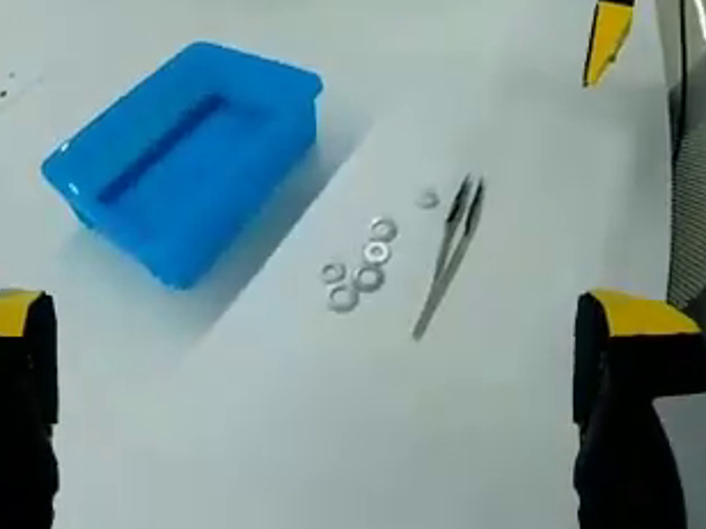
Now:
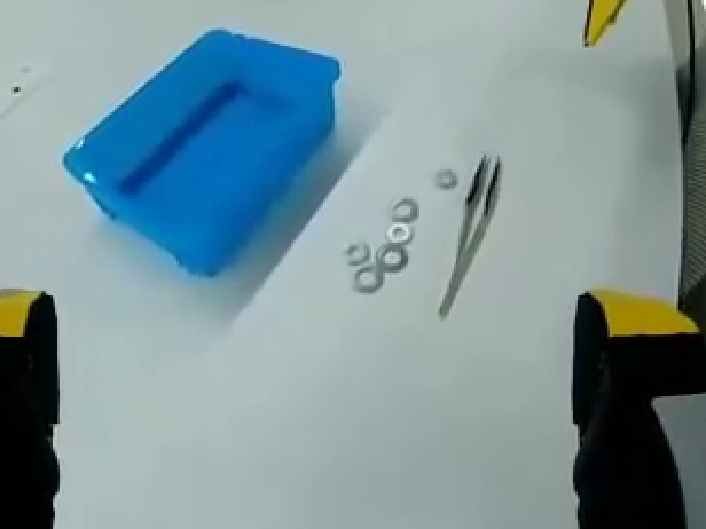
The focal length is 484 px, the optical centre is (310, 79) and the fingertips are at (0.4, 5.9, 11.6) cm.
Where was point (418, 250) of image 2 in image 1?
[395, 270]
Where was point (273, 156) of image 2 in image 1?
[253, 170]
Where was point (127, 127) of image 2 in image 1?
[107, 136]
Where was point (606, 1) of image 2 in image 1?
[606, 40]
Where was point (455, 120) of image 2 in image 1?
[438, 139]
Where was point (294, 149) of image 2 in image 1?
[274, 164]
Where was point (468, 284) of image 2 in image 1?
[445, 305]
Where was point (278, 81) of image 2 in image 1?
[260, 94]
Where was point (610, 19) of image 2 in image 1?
[610, 58]
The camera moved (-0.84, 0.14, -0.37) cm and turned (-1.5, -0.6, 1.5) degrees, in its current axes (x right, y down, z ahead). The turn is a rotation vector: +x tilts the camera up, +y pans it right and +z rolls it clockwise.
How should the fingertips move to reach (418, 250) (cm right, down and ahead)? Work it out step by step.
In image 1: (395, 270)
Lens distortion: small
Corrected for the turn = (395, 270) rotated by (1.5, 0.6, -1.5) degrees = (404, 254)
Parallax in x = 404 − 418 = -14 px
Pixels from centre = 404 − 310 = 94 px
Depth = (focal length × move right − pixels from centre × move ahead) / parallax = (484 × (-0.84) − 94 × (-0.37)) / (-14) = (-406.56 − (-34.78)) / (-14) = -371.78 / (-14) = 26.6 cm
Right of the camera ≈ 6.3 cm
Down from the camera ≈ 10.0 cm
Offset = (right, down, depth) − fingertips = (6.3, 10.0, 26.6) − (0.4, 5.9, 11.6) = (5.9, 4.1, 15.0) cm
Between the fingers? no
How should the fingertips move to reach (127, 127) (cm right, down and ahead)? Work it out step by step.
In image 1: (107, 136)
Lens distortion: too large to triangulate
Depth by eye ≈ 32.2 cm
Right of the camera ≈ -12.9 cm
Down from the camera ≈ 3.3 cm
Offset = (right, down, depth) − fingertips = (-12.9, 3.3, 32.2) − (0.4, 5.9, 11.6) = (-13.3, -2.6, 20.6) cm
Between the fingers? no
